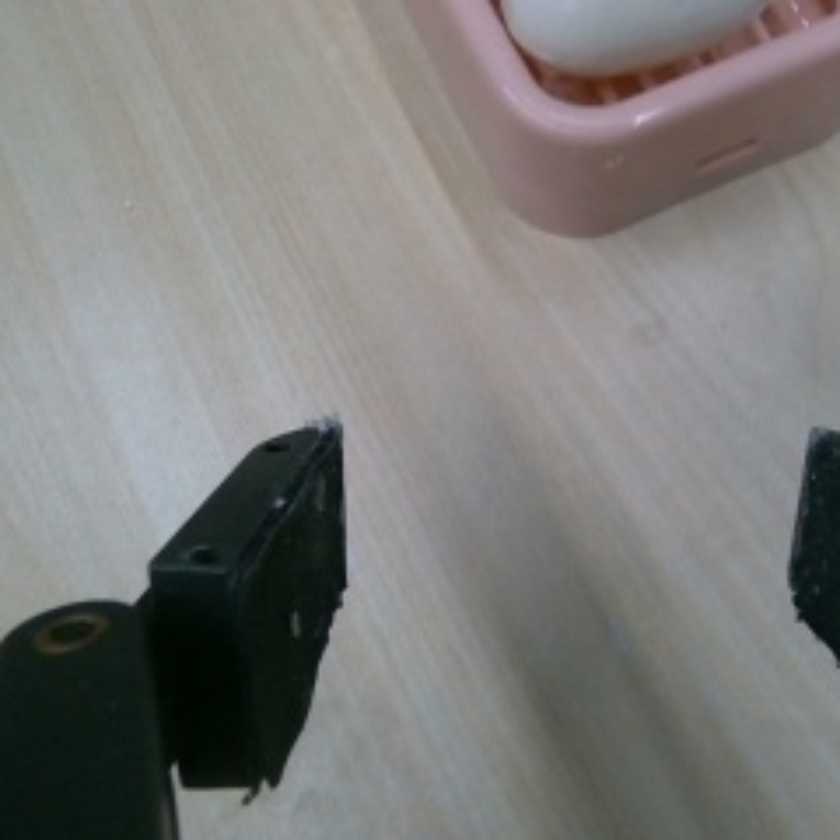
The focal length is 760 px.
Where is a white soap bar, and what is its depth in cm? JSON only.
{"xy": [593, 36], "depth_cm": 13.2}
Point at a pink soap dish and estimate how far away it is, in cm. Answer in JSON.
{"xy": [596, 148], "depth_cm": 13.8}
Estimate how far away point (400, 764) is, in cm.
14.4
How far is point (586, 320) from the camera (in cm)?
16.2
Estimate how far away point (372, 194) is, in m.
0.171
